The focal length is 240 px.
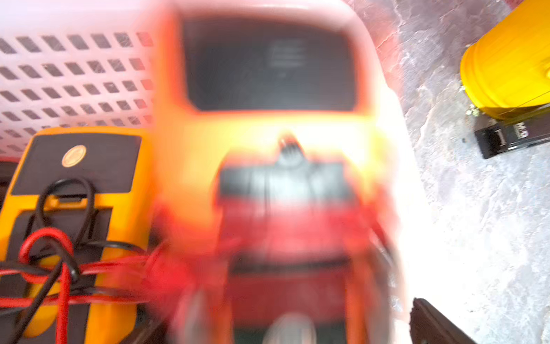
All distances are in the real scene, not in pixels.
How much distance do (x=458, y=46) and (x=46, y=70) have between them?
36.1 cm

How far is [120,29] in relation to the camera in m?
0.126

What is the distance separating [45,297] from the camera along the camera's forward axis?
0.342 ft

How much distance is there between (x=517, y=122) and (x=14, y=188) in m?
0.363

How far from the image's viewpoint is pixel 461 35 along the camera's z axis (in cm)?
25.9

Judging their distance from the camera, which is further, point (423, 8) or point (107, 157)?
point (423, 8)

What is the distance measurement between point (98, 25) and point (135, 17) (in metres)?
0.018

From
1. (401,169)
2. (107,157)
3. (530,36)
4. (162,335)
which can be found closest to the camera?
(162,335)

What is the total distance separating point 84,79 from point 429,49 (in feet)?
1.016

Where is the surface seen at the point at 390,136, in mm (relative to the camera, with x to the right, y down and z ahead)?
(56, -16, 109)

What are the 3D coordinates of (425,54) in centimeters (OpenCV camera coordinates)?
(16.7, -12.1, 25.0)

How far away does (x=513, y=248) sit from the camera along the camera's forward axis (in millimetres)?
209

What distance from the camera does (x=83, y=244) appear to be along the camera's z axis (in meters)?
0.117

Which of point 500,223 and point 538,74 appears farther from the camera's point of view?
point 500,223

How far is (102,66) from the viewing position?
0.462 feet

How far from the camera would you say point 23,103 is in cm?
15.2

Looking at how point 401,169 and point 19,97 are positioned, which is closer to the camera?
point 401,169

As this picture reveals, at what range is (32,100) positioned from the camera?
152 millimetres

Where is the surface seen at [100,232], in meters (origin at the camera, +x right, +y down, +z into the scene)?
(-0.084, 0.028, 0.123)

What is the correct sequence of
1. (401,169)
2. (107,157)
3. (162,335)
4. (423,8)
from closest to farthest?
(162,335) < (401,169) < (107,157) < (423,8)

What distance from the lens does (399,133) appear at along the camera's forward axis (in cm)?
11.1

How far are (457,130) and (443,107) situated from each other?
0.027m

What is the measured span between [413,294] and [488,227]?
7.40 inches
